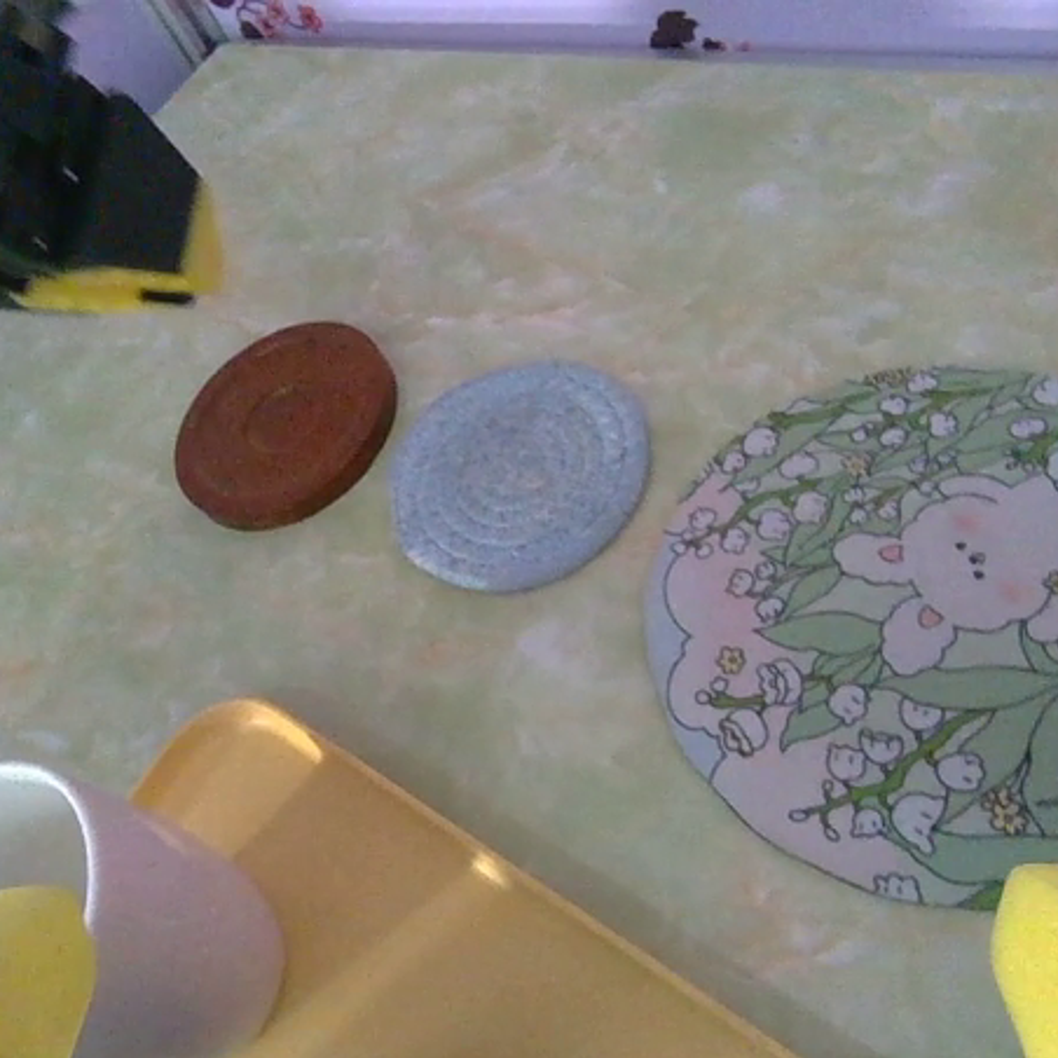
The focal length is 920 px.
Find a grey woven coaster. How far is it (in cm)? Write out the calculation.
Position in the image: (520, 473)
Edge pixels: (393, 500), (647, 455)
Span in the image = √((647 - 393)² + (500 - 455)²) = 258 px
Real span ≈ 10.3 cm
Distance = focal length × real span / span in the image = 920 × 10.3 / 258 = 36.7 cm
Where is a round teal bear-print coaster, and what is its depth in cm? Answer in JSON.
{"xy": [956, 602], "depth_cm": 27.6}
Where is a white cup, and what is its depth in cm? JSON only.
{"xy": [181, 925], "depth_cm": 23.3}
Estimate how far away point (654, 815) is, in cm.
27.7
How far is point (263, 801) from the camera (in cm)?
32.1
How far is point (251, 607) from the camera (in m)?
0.373
